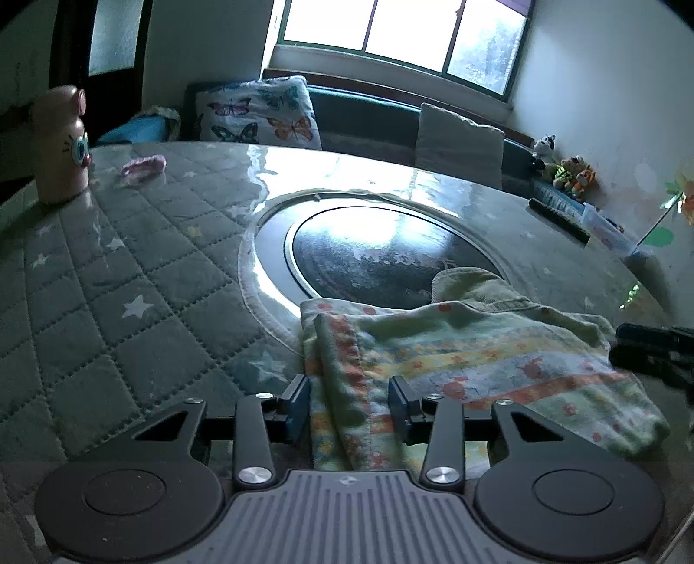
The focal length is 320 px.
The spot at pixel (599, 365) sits 8.8 inches from the camera.
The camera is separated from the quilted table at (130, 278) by 8.3 inches.
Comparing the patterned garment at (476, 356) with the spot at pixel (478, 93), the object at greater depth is the spot at pixel (478, 93).
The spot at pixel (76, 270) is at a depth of 7.9 inches.
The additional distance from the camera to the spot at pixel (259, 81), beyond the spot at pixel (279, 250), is 42.4 inches.
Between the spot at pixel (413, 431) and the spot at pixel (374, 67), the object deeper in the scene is the spot at pixel (374, 67).
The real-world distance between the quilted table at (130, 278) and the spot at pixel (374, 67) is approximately 101.1 inches.
